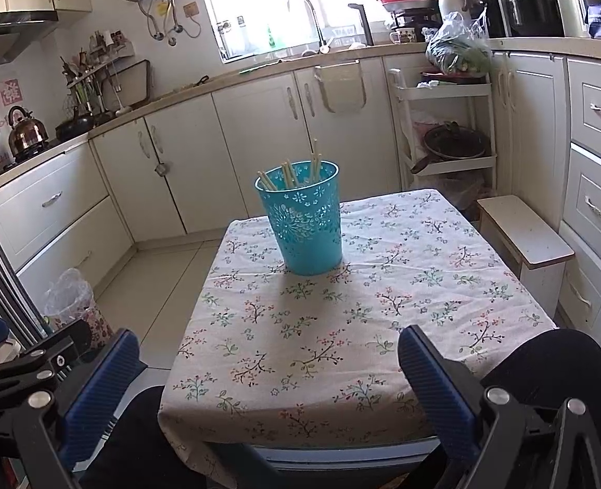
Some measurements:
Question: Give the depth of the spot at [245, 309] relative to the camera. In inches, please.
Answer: The camera is 19.1 inches from the spot at [245, 309].

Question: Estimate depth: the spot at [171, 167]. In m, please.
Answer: Close to 1.439 metres.

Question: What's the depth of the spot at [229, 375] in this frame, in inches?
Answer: Close to 14.6 inches.

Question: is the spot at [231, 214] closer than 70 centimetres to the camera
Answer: no

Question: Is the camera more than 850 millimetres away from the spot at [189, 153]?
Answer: yes

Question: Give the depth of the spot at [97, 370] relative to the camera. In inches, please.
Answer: 3.1 inches.

